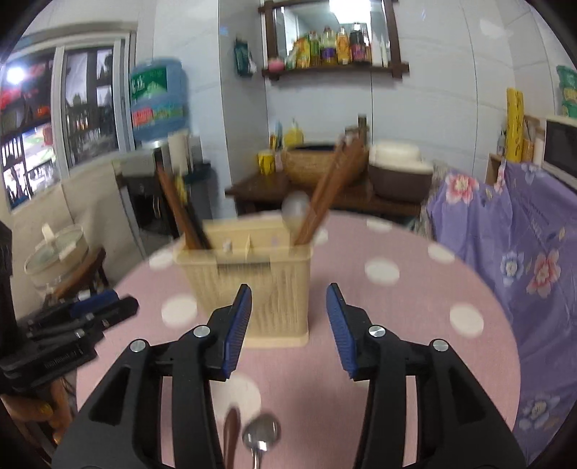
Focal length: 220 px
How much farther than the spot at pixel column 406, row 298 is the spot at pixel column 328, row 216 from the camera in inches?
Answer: by 11.6 inches
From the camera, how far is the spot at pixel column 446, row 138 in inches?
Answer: Around 33.6 inches.
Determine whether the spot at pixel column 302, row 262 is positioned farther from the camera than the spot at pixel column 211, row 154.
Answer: No.
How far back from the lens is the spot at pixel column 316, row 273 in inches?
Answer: That's 16.2 inches.
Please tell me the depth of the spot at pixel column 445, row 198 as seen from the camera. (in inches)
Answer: About 24.1 inches from the camera.
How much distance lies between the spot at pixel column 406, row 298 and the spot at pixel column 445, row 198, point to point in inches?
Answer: Close to 19.4 inches.
